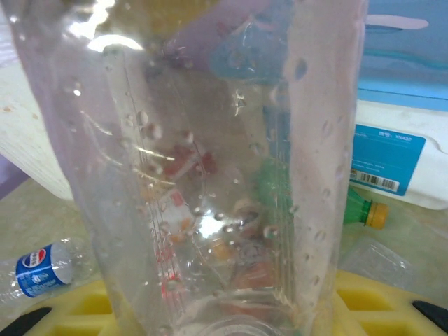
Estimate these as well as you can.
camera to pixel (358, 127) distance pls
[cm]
29 centimeters.

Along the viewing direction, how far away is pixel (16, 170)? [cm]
62 centimeters.

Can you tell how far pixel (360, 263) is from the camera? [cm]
31 centimeters.

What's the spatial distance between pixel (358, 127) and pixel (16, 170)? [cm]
70 centimeters.

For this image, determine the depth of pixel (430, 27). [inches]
11 inches.

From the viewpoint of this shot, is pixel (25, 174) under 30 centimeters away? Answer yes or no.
No.

